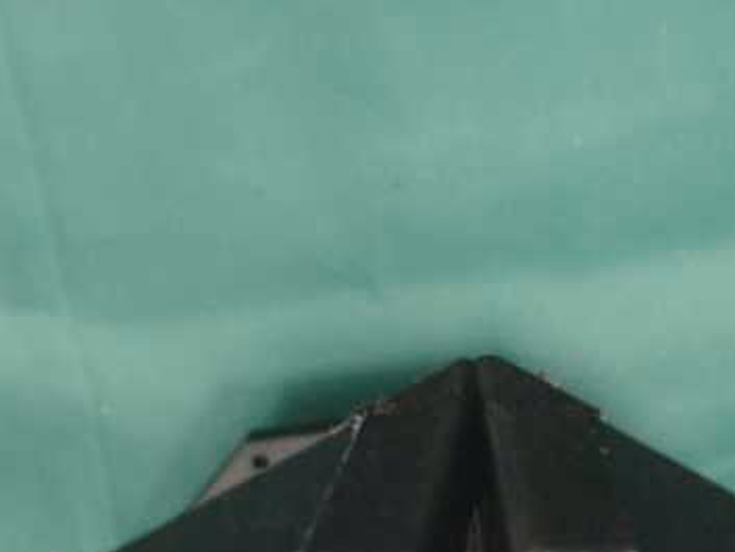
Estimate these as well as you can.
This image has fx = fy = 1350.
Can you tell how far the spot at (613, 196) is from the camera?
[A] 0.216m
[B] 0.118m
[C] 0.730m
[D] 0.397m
D
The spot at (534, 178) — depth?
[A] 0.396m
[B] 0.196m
A
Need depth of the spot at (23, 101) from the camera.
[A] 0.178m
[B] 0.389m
B
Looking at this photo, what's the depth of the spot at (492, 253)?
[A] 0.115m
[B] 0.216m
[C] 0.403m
C
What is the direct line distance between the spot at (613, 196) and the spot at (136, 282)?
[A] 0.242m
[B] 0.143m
B
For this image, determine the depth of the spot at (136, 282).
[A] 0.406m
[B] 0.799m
A
